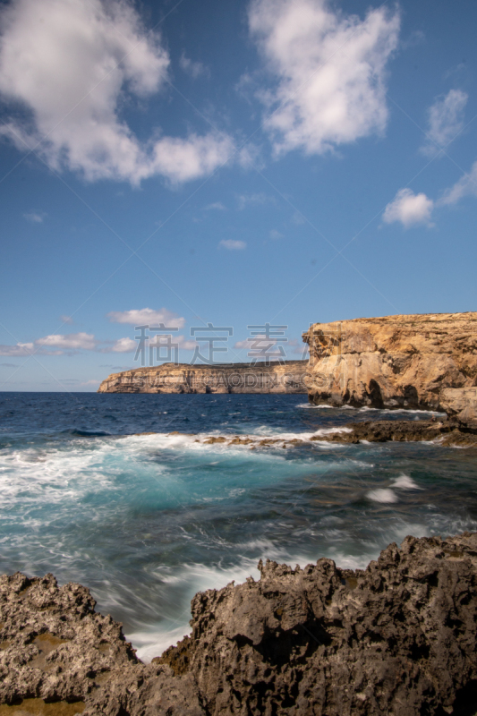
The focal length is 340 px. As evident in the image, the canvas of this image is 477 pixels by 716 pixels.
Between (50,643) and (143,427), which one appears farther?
(143,427)

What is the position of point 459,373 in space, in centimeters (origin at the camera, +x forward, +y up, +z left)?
(2977, -135, -1908)

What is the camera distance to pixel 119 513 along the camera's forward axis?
7863 mm

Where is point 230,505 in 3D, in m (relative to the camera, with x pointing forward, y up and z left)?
(8.17, -3.49, 0.19)

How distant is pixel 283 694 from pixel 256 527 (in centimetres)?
417

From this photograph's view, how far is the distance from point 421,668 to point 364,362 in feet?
111

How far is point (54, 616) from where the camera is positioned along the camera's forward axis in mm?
3373

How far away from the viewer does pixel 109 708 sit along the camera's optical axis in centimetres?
245

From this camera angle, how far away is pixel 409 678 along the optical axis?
2.74 m

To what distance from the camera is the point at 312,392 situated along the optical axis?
42594 mm

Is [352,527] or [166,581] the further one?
[352,527]

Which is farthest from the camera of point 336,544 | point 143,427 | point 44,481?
point 143,427

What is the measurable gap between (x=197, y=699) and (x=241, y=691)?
1.13 feet

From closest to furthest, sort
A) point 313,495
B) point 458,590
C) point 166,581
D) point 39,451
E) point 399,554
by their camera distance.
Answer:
point 458,590
point 399,554
point 166,581
point 313,495
point 39,451

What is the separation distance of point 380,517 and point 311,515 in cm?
141

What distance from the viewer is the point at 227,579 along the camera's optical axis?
495 centimetres

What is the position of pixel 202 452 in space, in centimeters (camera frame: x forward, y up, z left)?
(1488, -407, 154)

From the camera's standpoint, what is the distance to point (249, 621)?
2818 mm

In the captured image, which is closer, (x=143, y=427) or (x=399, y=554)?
(x=399, y=554)

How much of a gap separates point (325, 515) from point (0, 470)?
10.9 metres

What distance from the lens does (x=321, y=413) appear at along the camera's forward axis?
33406 millimetres

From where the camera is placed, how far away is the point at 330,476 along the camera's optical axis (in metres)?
10.5

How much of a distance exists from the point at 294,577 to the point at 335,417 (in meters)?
26.5
